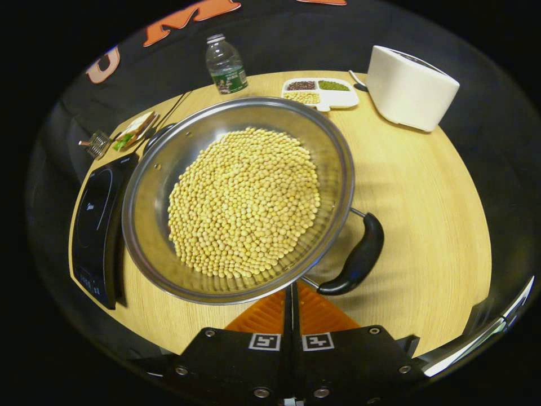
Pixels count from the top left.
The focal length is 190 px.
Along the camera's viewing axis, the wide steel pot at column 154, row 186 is twenty-two centimetres out.
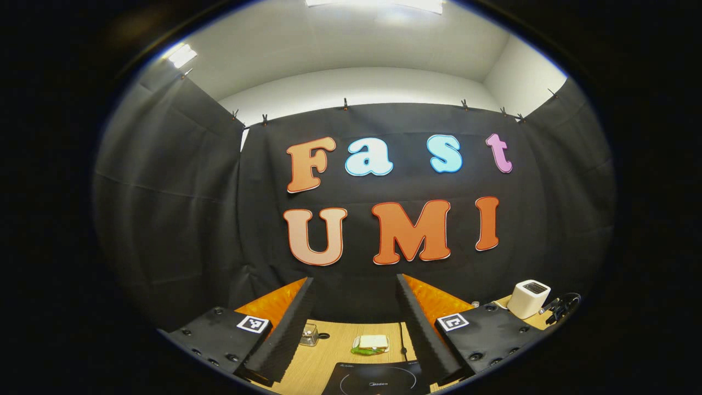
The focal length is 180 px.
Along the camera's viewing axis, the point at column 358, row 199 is seventy-one centimetres out.
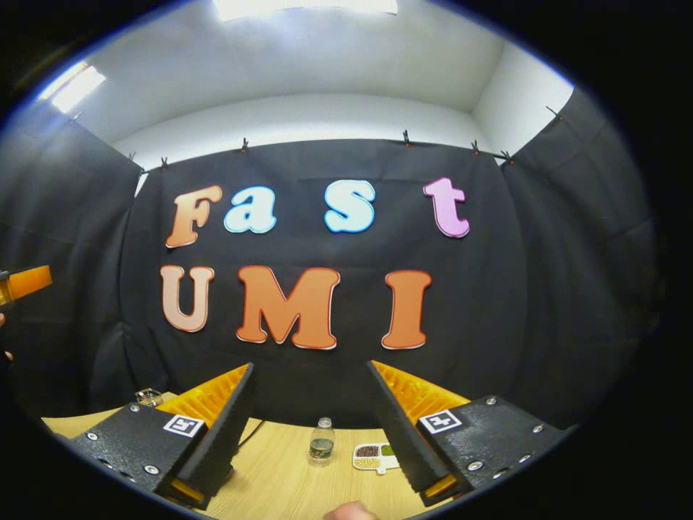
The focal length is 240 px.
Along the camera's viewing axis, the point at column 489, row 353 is sixty-seven centimetres out.
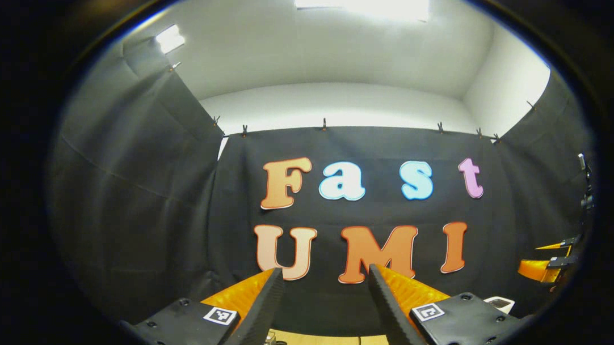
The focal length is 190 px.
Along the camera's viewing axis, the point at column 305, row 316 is fifty-nine centimetres out.
